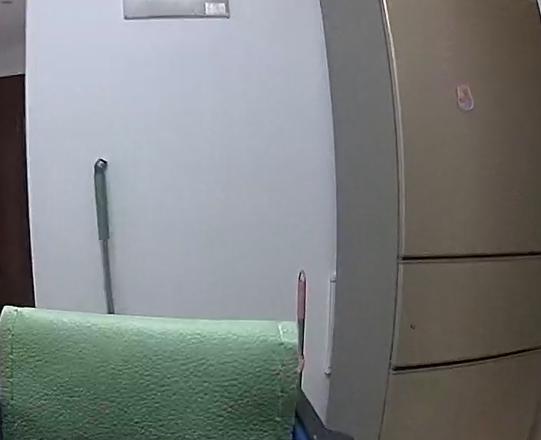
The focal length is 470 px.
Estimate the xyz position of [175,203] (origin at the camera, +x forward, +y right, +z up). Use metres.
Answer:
(1.399, -0.285, 0.051)

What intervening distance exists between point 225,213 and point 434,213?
65.6 cm

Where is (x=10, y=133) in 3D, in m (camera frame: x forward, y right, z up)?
(3.708, -2.269, 0.822)

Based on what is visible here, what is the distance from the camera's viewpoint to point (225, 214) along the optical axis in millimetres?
1432

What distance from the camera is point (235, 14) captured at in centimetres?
140.6

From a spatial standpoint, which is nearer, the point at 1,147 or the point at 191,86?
the point at 191,86

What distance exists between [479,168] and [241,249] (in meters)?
0.75

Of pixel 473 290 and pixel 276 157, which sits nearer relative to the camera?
pixel 473 290

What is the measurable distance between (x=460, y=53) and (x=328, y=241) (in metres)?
0.73

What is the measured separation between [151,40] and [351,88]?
24.40 inches

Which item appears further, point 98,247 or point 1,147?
point 1,147

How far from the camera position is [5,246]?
375.0 centimetres

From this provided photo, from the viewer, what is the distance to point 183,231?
55.43 inches

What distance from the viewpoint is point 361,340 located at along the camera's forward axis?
4.125 feet

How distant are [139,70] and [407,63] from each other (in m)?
0.80

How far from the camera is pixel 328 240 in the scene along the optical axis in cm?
150.1

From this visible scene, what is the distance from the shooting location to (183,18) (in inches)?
54.14

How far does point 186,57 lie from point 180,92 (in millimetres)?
114

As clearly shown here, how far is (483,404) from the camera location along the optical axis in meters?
1.09

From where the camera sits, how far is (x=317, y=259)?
1497 millimetres

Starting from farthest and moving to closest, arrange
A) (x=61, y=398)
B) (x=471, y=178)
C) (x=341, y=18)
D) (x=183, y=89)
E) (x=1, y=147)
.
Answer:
(x=1, y=147)
(x=183, y=89)
(x=341, y=18)
(x=471, y=178)
(x=61, y=398)

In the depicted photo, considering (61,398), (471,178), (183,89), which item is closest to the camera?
(61,398)

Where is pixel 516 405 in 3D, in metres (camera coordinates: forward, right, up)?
(1.122, 0.727, -0.474)
